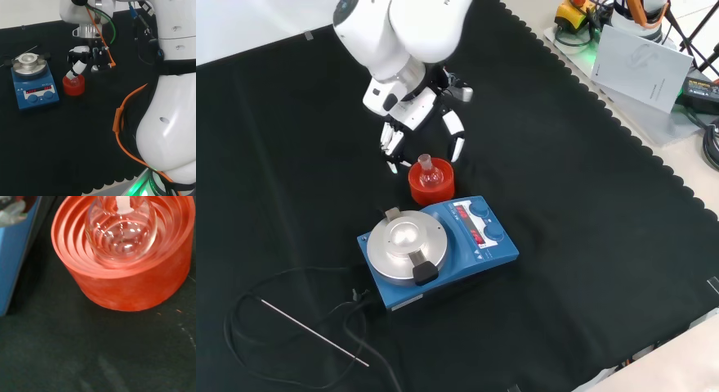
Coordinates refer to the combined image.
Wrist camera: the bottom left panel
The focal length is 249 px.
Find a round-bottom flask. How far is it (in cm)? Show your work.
Location: (120, 231)
Edge pixels: (85, 231), (157, 231)
Size in the image = 157 - 85 = 72 px
Real size: about 4.8 cm
Distance = focal length * real size / size in the image = 249 * 4.8 / 72 = 16.6 cm
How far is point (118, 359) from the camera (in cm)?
16.8
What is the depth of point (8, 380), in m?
0.179
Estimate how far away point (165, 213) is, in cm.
17.1
